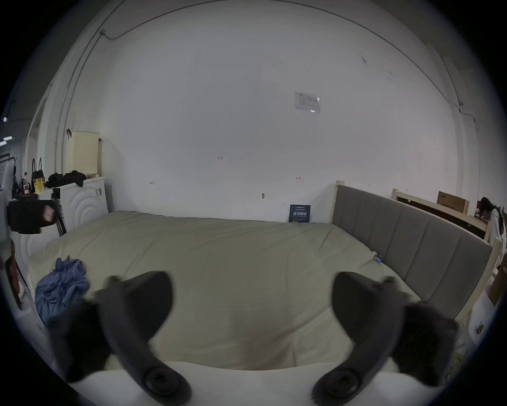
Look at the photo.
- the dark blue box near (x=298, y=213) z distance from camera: 46.9 inches
